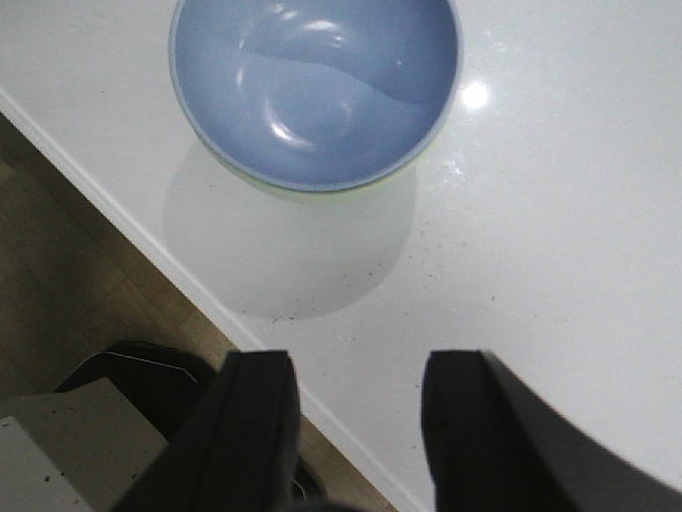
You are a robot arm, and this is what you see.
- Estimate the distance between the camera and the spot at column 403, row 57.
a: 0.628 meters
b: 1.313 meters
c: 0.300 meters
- c
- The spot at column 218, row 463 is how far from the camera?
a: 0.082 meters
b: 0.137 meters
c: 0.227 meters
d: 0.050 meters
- a
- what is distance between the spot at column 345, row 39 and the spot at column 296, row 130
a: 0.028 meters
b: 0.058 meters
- b
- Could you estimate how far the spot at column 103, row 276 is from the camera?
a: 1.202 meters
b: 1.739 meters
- a
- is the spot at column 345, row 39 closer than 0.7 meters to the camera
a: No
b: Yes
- b
